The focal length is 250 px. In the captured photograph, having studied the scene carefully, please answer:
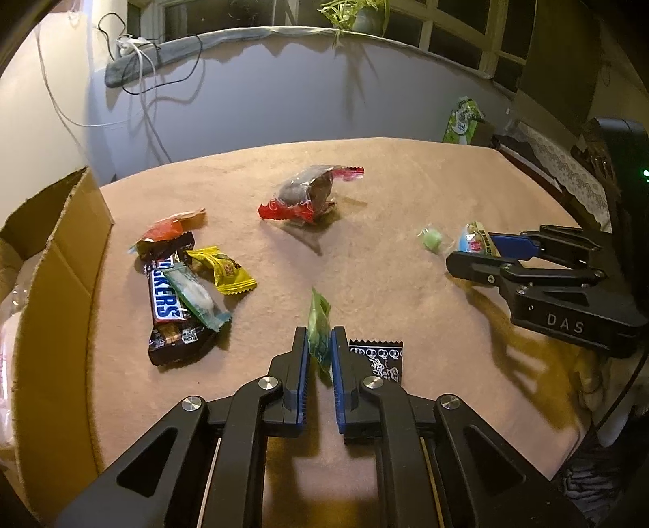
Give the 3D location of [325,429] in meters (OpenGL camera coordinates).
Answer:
(0.003, -0.074, -0.098)

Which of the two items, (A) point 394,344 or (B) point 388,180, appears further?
(B) point 388,180

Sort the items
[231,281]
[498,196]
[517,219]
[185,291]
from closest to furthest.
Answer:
[185,291]
[231,281]
[517,219]
[498,196]

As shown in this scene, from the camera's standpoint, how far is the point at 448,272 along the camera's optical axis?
6.59 inches

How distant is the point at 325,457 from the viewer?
8.9 centimetres

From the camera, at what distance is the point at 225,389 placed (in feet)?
0.349

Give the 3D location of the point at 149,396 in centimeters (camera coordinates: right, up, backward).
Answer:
(-8.9, -6.7, -9.5)

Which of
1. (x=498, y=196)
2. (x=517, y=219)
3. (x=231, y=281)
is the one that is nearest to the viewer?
(x=231, y=281)

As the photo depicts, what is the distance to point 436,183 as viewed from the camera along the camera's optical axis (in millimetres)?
247

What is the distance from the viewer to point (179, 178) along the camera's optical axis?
0.221 meters

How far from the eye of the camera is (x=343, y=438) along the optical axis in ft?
0.315

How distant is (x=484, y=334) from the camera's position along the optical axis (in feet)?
0.443

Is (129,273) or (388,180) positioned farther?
(388,180)

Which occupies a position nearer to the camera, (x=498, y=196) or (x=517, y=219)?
(x=517, y=219)

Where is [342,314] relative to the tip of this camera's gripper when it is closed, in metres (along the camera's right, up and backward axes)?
(0.013, 0.009, -0.010)

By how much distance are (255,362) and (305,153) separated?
23.2cm

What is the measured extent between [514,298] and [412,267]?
83 mm

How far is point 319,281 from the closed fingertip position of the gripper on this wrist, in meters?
0.036

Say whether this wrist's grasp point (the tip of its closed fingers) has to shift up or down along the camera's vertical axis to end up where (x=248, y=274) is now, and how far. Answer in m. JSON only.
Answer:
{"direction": "up", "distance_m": 0.031}

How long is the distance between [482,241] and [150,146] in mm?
742

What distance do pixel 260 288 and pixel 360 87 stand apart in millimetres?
712

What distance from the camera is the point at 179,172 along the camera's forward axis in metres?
0.230

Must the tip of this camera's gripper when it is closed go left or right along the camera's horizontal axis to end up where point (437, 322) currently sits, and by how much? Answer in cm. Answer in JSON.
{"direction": "right", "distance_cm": 7.3}

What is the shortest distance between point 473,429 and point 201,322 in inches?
4.99

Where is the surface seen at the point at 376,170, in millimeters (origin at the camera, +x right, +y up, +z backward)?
(61, 106, -252)

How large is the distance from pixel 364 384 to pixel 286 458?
5.5 cm

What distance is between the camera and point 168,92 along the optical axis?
418mm
